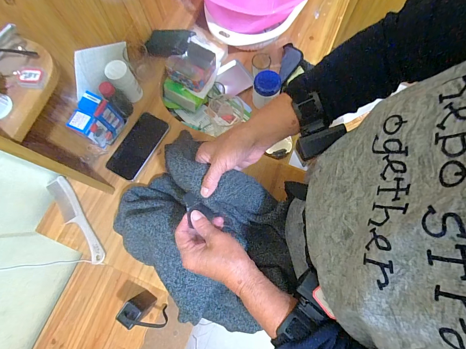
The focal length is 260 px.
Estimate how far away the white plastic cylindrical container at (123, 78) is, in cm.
59.6
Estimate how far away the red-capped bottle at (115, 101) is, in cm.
58.9
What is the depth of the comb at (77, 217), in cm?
56.7
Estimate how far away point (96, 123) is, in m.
0.549
